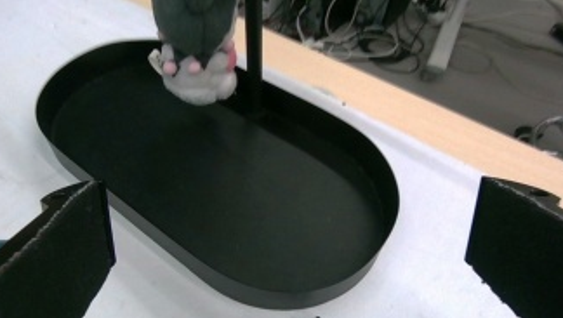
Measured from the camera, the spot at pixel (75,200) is 0.073 m away.
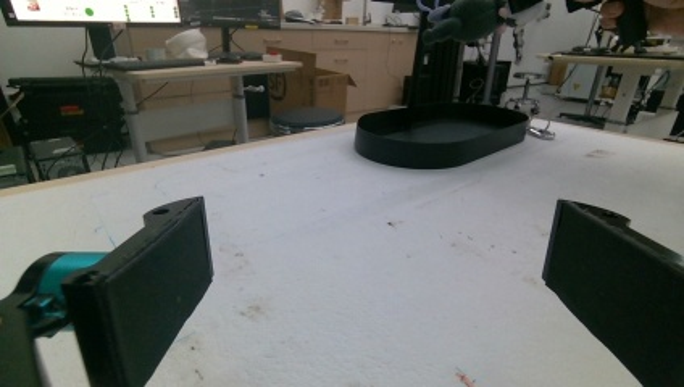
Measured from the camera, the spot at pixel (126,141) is 2.443 m away.
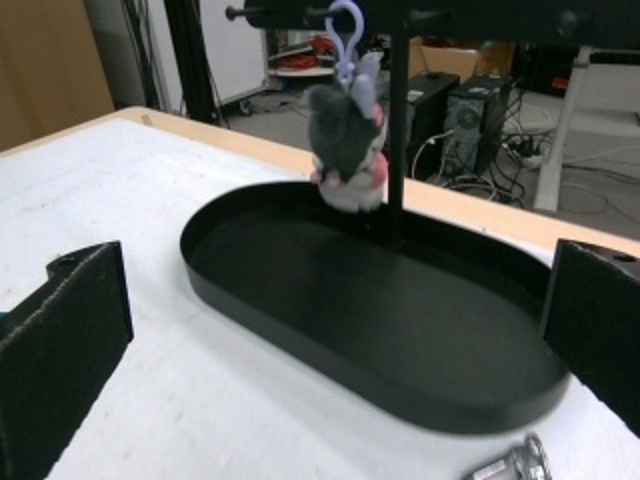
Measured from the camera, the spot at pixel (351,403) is 0.254 m away.
